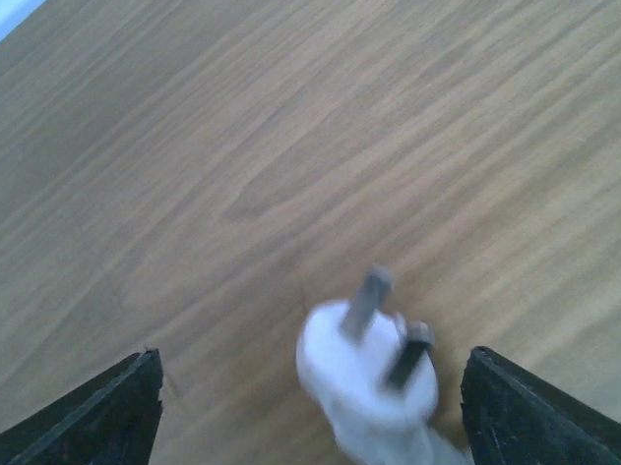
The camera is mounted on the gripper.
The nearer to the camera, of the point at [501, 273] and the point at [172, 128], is the point at [501, 273].
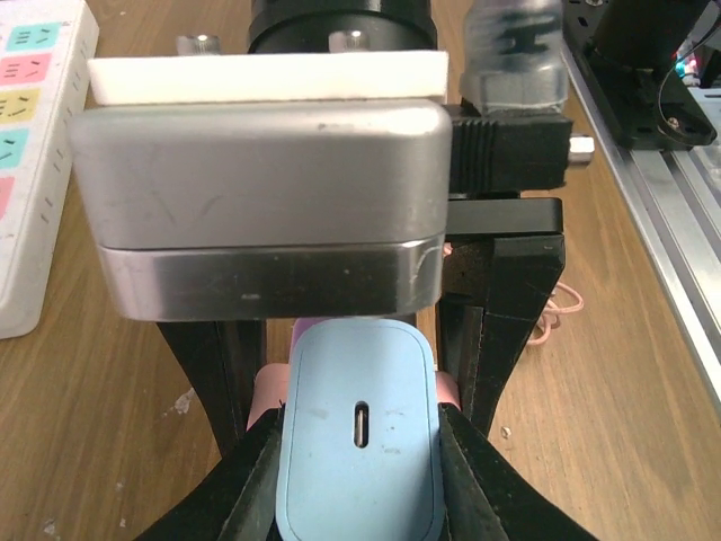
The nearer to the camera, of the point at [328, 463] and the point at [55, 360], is the point at [328, 463].
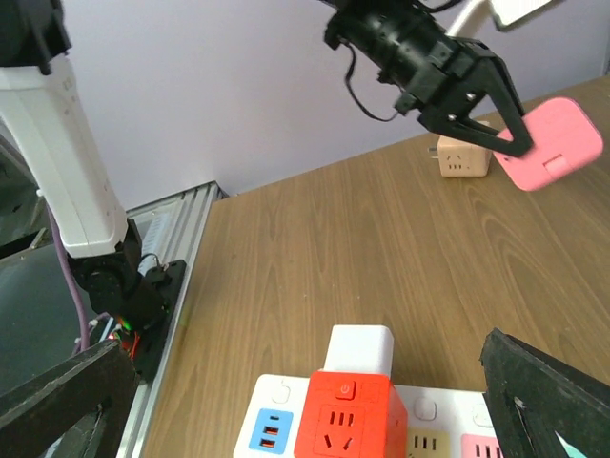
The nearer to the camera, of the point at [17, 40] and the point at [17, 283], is the point at [17, 40].
